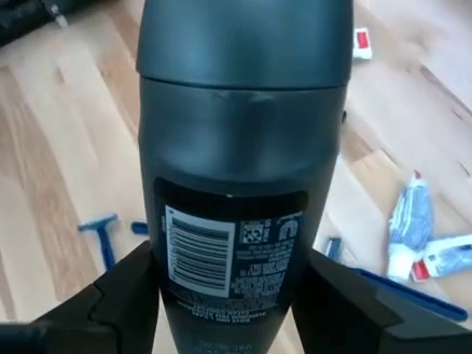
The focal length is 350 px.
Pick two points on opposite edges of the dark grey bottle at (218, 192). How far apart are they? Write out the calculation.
Real span ≈ 3.9 cm
Opposite edges: (143, 192), (328, 192)
Span in pixels = 328 − 143 = 185 px
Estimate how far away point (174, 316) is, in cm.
9.3
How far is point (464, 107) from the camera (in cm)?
34.0
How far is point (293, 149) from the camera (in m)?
0.06
